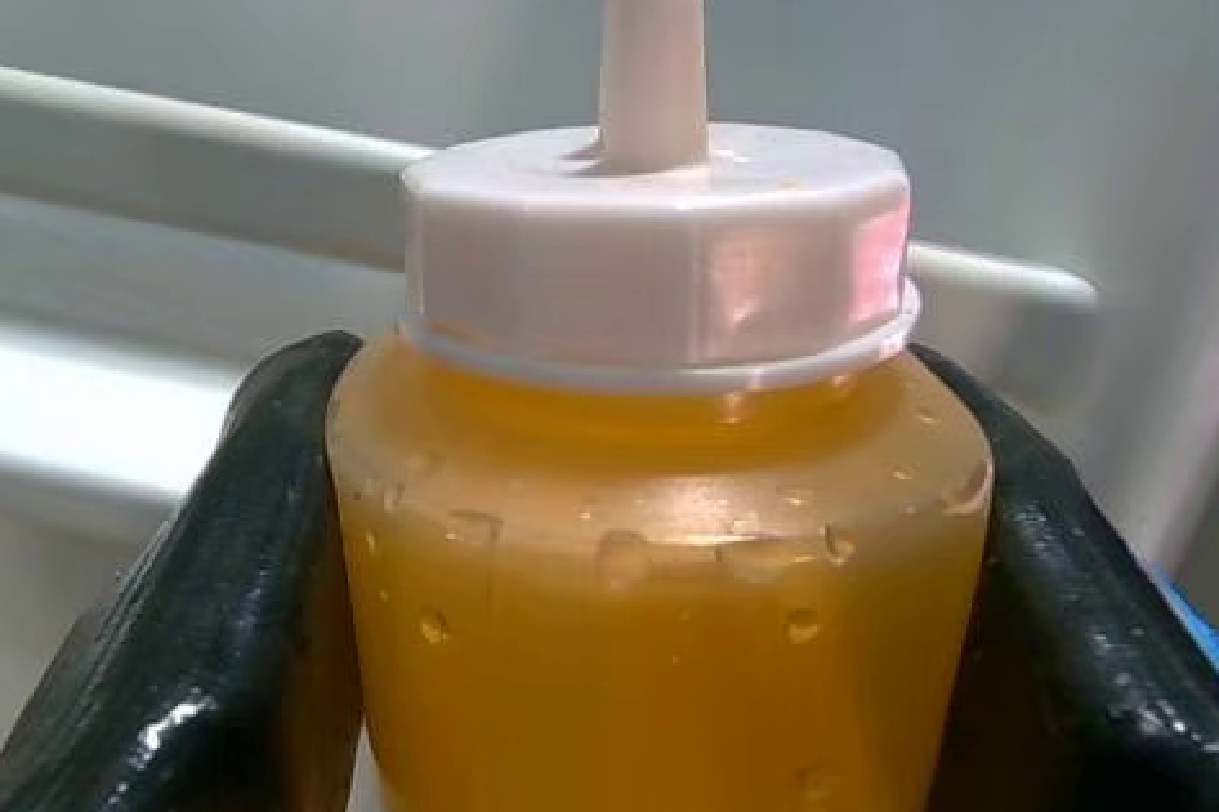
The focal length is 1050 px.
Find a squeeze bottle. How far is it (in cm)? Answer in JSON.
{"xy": [663, 498], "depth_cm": 5.9}
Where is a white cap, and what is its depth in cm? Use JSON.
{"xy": [668, 251], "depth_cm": 5.8}
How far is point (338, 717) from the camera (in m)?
0.069
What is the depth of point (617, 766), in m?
0.063
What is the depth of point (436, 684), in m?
0.066
